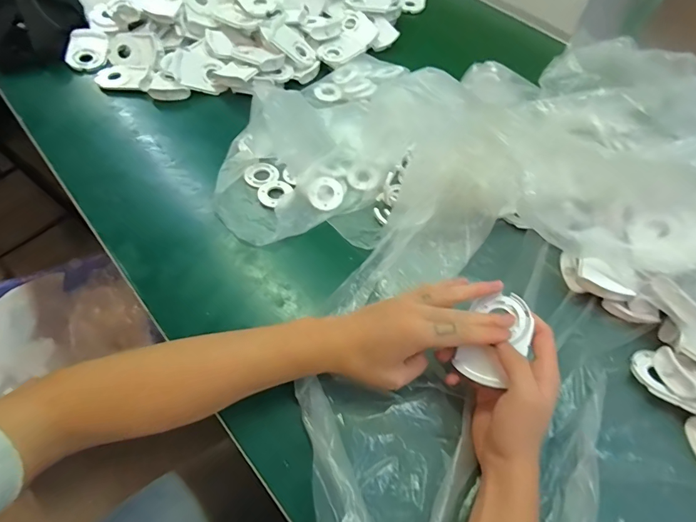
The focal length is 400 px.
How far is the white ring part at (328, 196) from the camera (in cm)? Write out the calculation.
Endpoints: (306, 193), (344, 193)
True size ≈ 4.8 cm
Apparent size = 344 - 306 = 38 px
Distance from the camera = focal length * true size / apparent size = 400 * 4.8 / 38 = 50.5 cm
